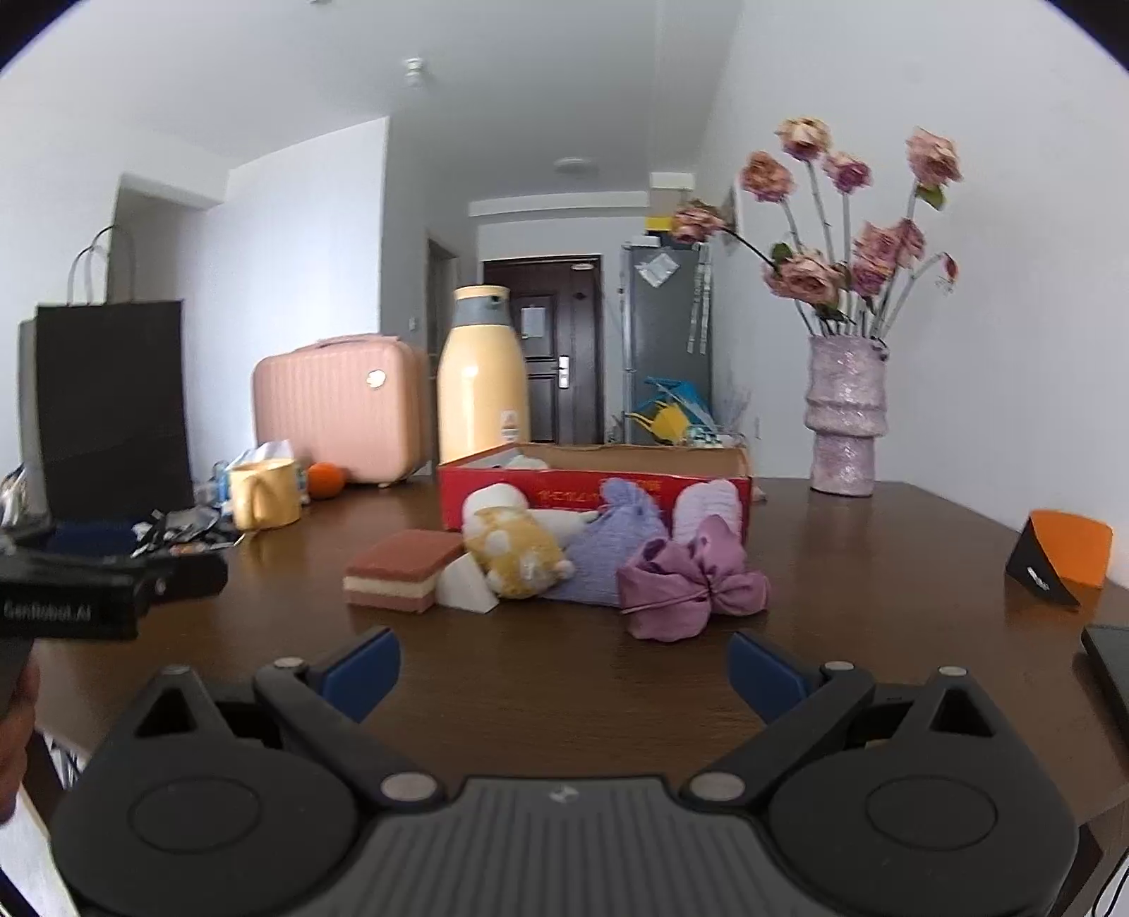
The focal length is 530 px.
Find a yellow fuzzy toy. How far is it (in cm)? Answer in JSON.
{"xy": [519, 555], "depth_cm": 36.6}
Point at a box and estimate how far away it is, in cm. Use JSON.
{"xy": [570, 492], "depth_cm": 51.8}
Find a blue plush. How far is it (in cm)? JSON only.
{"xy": [605, 546], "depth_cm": 39.1}
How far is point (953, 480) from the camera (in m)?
0.69
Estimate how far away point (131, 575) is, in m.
0.13
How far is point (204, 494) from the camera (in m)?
0.69
